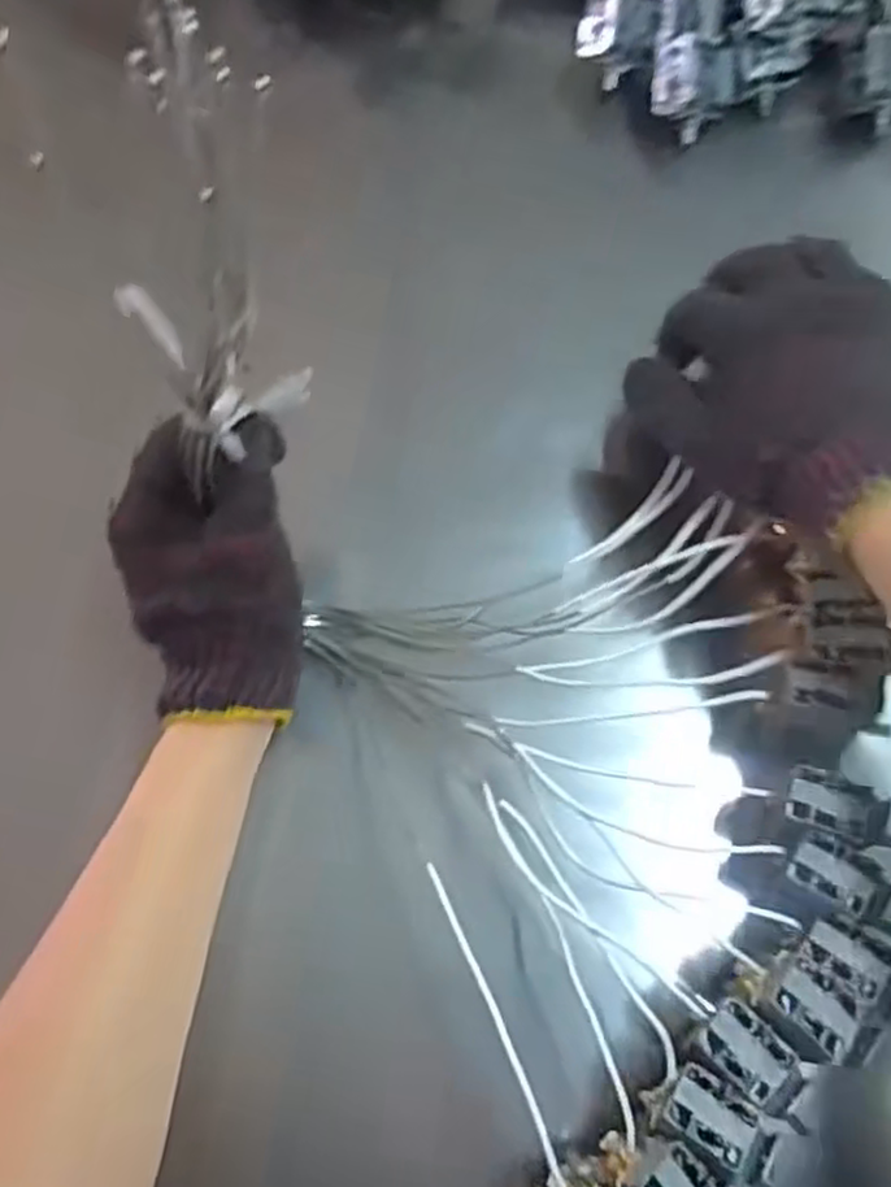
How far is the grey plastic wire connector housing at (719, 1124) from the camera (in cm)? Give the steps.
Edge pixels: (676, 1085), (752, 1146)
Physical size ≈ 3.4 cm
Apparent size = √((752 - 676)² + (1146 - 1085)²) = 97 px
Focal length ≈ 890 px
Depth = focal length × physical size / apparent size = 890 × 3.4 / 97 = 31.2 cm
